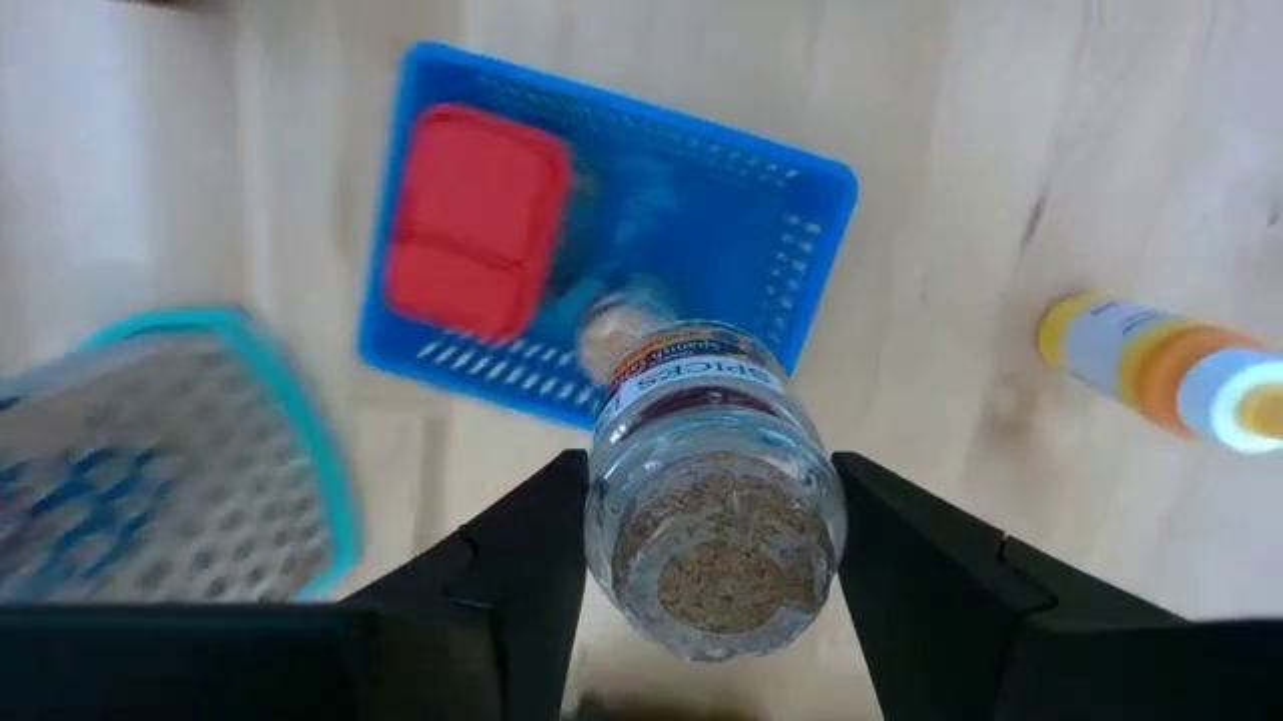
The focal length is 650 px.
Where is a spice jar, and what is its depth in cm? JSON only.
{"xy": [706, 499], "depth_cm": 8.5}
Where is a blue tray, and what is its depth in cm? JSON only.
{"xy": [804, 201], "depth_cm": 23.9}
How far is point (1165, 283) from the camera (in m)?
0.260
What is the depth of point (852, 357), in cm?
28.0
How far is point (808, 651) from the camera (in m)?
0.322
